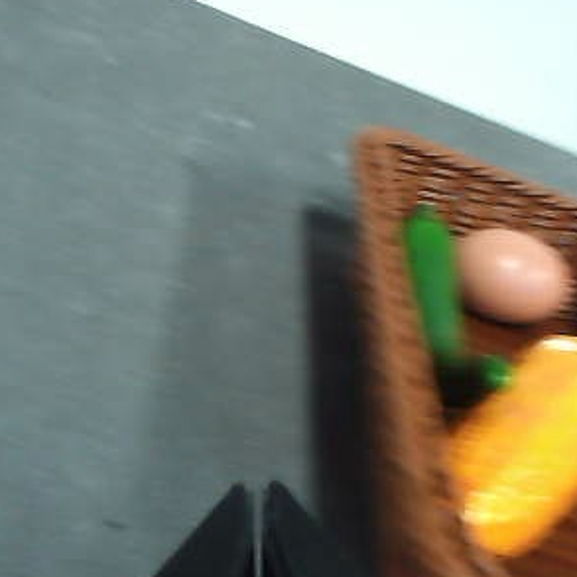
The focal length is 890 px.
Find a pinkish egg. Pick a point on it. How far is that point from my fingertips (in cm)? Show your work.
Where the fingertips would meet: pixel (266, 507), depth ≈ 12.3 cm
Pinkish egg: pixel (516, 280), depth ≈ 41.7 cm
Forward = object depth - fingertip depth = 41.7 - 12.3 = 29.4 cm
Right of the fingertips ≈ 11.9 cm
Down from the fingertips ≈ -3.5 cm
Distance = √(forward² + right² + down²) = √(29.4² + 11.9² + (-3.5)²) = 31.9 cm
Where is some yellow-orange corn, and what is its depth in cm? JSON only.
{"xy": [544, 438], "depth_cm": 28.8}
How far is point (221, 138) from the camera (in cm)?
52.3
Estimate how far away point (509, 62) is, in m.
0.742
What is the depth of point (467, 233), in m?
0.464
